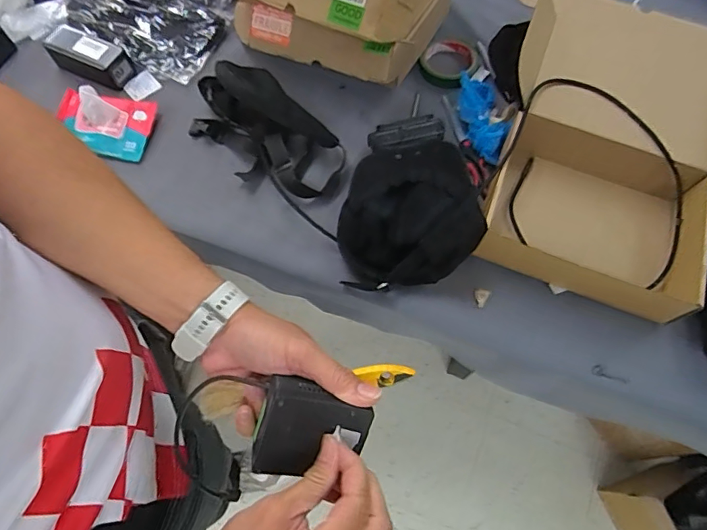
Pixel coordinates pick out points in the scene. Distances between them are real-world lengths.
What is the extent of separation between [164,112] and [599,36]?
2.415 ft

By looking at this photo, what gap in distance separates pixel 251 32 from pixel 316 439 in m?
0.678

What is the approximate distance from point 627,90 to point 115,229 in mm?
891

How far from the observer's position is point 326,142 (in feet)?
2.283

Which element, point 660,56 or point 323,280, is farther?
point 660,56

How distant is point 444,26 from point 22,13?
727mm

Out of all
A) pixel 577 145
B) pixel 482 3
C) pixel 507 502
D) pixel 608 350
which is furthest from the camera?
pixel 507 502

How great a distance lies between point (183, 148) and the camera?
2.466ft

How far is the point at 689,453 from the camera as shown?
3.274ft

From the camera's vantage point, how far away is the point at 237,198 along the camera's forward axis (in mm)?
709

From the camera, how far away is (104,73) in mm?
746

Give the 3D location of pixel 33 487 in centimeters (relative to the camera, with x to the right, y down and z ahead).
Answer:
(-18.3, 12.7, 27.3)

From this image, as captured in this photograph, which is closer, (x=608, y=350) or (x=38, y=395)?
(x=38, y=395)

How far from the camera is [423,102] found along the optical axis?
0.770 metres

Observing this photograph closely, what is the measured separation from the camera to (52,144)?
331 mm

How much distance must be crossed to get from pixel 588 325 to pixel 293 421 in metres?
0.438

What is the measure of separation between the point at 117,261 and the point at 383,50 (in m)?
0.499

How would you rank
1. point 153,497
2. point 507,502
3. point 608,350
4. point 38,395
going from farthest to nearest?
point 507,502 > point 608,350 > point 153,497 > point 38,395

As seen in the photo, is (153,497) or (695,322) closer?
(153,497)

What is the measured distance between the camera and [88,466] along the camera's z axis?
12.38 inches

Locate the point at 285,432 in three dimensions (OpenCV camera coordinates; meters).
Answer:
(-0.049, 0.122, 0.346)

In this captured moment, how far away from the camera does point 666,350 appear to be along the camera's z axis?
0.594 metres

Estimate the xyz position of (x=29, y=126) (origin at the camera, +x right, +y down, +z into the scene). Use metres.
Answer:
(-0.223, -0.095, 0.327)
